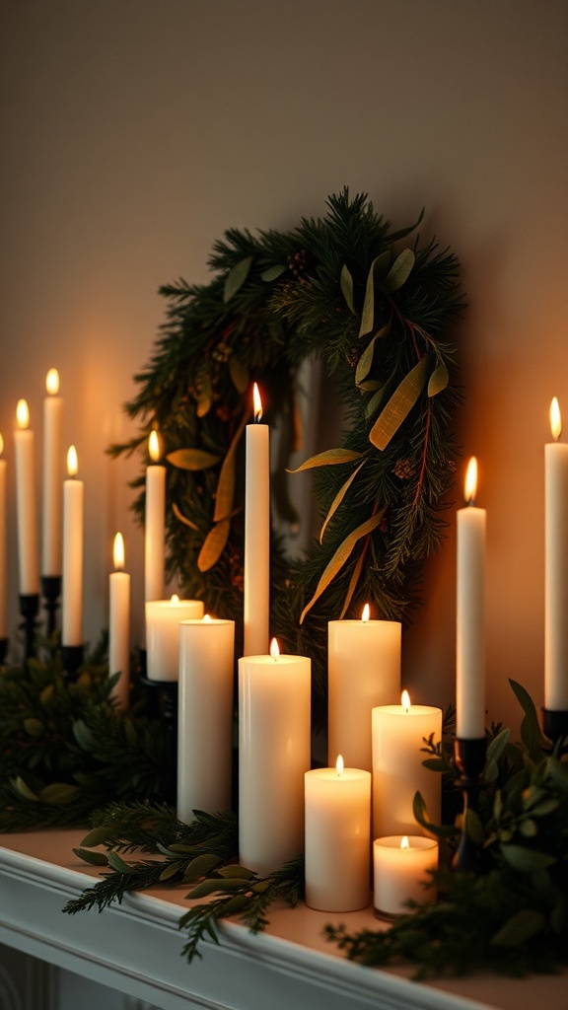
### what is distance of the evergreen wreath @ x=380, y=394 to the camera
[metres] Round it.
about 1.37m

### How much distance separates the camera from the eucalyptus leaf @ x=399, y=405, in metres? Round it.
about 1.35m

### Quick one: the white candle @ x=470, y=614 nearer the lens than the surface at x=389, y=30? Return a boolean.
true

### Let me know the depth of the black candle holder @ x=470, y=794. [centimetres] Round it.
about 120cm

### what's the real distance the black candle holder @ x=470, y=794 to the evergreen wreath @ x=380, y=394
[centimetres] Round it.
about 38cm

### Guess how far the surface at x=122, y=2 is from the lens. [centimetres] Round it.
about 179cm

